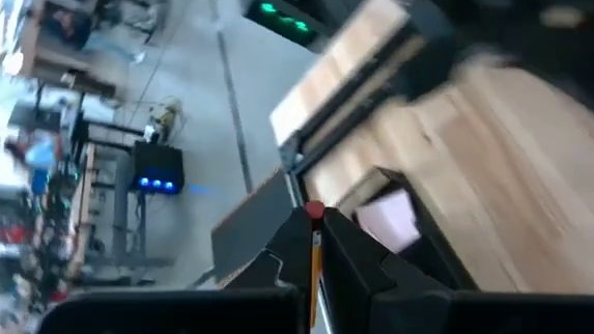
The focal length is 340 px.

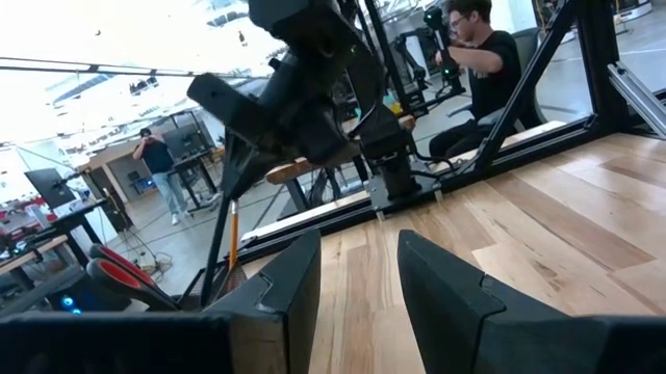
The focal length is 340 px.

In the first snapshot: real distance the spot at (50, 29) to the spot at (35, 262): 2.87 m.
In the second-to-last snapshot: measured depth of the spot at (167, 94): 3.96 m.
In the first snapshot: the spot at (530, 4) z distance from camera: 0.35 m.
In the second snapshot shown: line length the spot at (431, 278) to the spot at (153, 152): 4.73 m.
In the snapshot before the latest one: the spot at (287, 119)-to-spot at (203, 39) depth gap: 2.75 m.
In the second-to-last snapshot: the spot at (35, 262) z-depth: 3.27 m.
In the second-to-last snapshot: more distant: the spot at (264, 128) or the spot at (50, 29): The spot at (50, 29).
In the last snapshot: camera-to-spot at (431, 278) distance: 0.08 m.
